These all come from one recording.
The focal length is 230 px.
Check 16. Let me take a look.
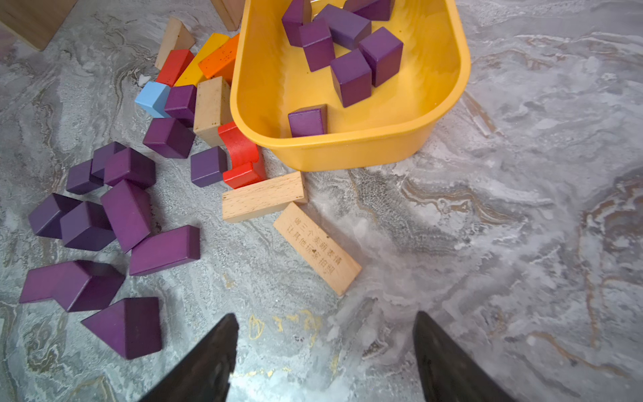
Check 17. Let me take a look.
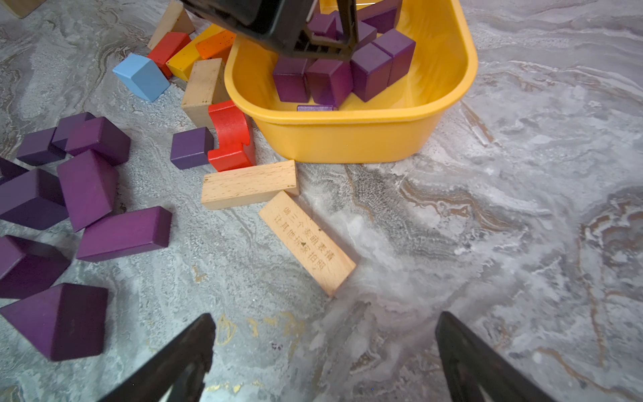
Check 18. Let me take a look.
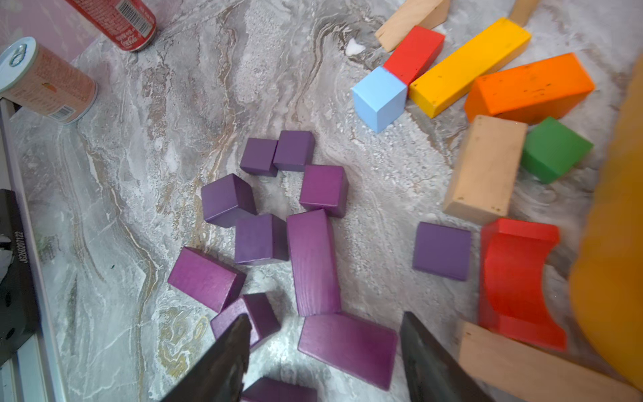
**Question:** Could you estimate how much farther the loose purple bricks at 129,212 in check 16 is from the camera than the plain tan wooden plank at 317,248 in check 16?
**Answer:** 4.0 cm.

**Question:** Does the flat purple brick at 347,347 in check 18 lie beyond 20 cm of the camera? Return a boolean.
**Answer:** False

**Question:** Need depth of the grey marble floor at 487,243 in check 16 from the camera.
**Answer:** 16.2 cm.

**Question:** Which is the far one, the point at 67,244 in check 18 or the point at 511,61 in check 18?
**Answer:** The point at 67,244 in check 18.

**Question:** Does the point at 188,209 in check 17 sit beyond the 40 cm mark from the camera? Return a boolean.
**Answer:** False

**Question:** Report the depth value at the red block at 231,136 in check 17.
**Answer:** 20.0 cm.

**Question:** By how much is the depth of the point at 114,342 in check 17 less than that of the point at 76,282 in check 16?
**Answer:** 3.7 cm.

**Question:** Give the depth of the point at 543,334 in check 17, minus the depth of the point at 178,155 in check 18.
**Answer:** -11.3 cm.

